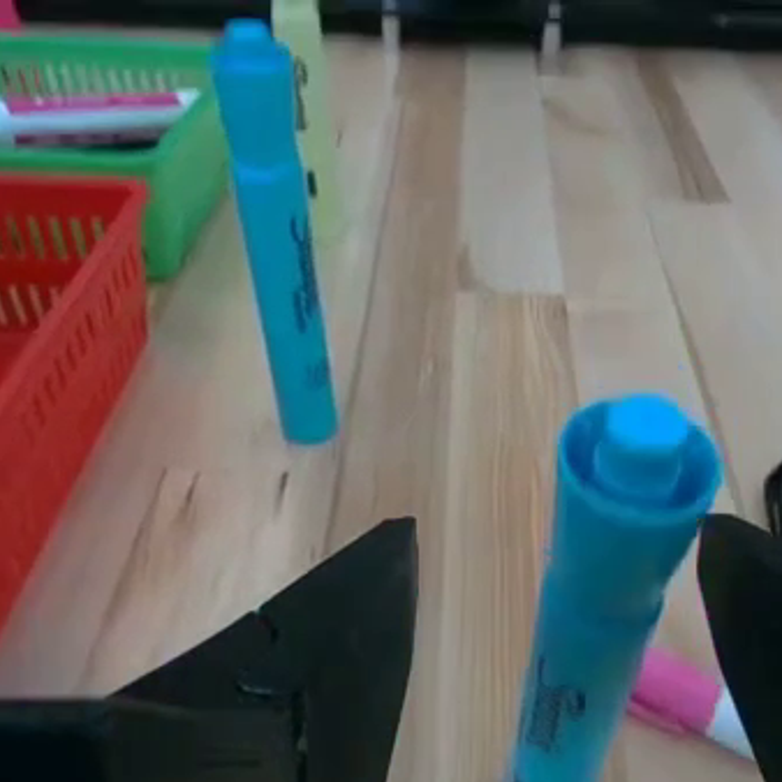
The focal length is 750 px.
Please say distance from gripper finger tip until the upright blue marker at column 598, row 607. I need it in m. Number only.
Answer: 0.019
